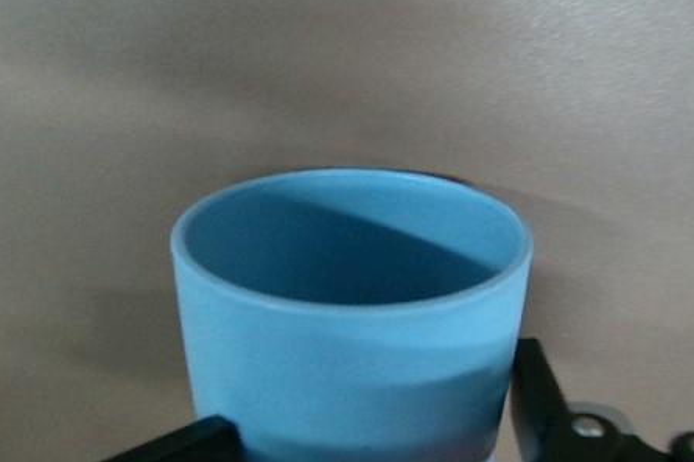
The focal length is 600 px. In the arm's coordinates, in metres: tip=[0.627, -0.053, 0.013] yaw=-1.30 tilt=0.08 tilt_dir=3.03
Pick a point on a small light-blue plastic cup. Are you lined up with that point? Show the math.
Small light-blue plastic cup: pixel (375, 413)
Spot straight below the gripper: (373, 361)
Error right in the picture ≈ 0.005 m
Error up in the picture ≈ 0.016 m (as if seen from straight overhead; perspective puts the point's pixel below the landing spot)
Picture right, in the arm's axes = (cos(yaw), sin(yaw)) = (cos(-1.30), sin(-1.30)) = (0.267, -0.964)
Picture up, in the arm's axes = (-sin(yaw), cos(yaw)) = (0.964, 0.267)
Move = error right × picture right + error up × picture up = 0.005 × (0.267, -0.964) + 0.016 × (0.964, 0.267) = (0.017, -0.001) m
Target = tip + move = (0.627, -0.053) + (0.017, -0.001) = (0.644, -0.054) m
Length of the move = √(0.017² + (-0.001)²) = 0.017 m
Lined up (within 0.02 m)? 0.017 < 0.02, so yes
